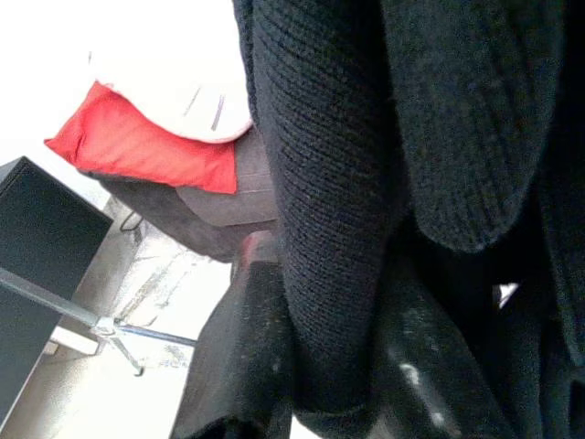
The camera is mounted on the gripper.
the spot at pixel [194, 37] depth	633 mm
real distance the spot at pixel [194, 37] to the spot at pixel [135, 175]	284 mm
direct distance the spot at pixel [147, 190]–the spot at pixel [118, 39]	352 mm
